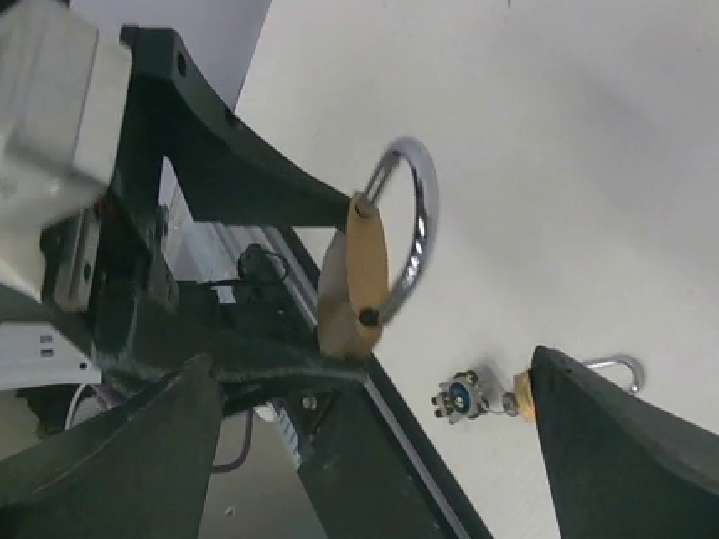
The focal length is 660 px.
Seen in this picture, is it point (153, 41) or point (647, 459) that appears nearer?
point (647, 459)

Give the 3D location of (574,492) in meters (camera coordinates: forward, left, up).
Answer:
(0.115, -0.039, -0.040)

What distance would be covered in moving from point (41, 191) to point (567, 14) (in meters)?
0.328

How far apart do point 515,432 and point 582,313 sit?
0.302 feet

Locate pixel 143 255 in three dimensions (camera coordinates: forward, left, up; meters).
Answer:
(0.228, 0.074, 0.005)

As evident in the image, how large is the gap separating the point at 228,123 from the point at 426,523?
345 mm

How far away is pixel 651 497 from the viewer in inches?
3.23

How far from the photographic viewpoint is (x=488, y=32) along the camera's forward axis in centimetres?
42.5

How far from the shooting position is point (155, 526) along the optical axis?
4.14 inches

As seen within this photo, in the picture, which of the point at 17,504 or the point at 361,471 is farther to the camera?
the point at 361,471

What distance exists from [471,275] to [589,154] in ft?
0.371

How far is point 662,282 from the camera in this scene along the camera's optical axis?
329 mm

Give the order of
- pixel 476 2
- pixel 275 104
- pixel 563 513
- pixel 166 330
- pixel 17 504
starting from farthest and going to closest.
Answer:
pixel 275 104, pixel 476 2, pixel 166 330, pixel 563 513, pixel 17 504

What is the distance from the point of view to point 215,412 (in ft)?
0.467

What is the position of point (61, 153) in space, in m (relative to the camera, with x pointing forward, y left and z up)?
(0.135, 0.061, 0.024)

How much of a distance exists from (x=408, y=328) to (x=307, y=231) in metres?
0.163

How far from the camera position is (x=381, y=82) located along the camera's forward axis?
516mm

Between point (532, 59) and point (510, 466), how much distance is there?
0.254 metres

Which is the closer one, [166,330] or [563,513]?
[563,513]

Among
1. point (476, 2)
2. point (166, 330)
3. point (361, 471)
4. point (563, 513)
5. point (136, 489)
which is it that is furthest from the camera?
point (361, 471)

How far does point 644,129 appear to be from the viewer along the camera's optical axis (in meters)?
0.339

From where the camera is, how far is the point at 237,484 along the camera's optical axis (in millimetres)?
716

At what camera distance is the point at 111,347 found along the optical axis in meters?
0.183
